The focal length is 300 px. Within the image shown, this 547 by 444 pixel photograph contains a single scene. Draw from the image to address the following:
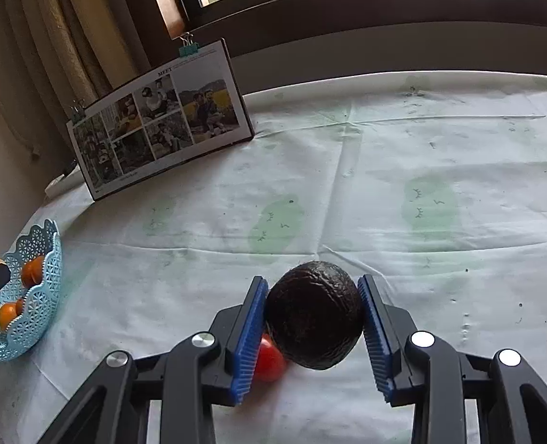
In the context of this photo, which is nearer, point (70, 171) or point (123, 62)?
point (70, 171)

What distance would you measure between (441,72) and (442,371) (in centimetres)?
40.1

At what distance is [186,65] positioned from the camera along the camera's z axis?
0.342 m

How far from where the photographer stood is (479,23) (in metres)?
0.419

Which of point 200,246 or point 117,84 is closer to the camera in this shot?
point 200,246

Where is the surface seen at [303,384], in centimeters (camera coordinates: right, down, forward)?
(1.3, 8.8, 14.3)

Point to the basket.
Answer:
[51, 257]

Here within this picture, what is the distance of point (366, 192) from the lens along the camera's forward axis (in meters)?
0.233

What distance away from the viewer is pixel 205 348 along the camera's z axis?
7.7 cm

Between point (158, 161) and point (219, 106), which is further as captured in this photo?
point (158, 161)

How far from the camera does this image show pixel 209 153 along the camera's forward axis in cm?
38.9

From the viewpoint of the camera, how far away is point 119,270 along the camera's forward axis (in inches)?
10.72

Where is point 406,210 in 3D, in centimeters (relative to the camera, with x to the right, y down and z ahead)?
(9.9, -0.8, 20.4)

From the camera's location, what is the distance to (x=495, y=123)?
0.238 m

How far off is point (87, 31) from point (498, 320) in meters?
1.006

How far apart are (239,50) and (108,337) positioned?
71.1cm

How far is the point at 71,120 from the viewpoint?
376mm

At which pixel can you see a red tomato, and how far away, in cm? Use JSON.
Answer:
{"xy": [270, 360], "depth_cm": 14.2}

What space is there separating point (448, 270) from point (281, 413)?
0.423 ft
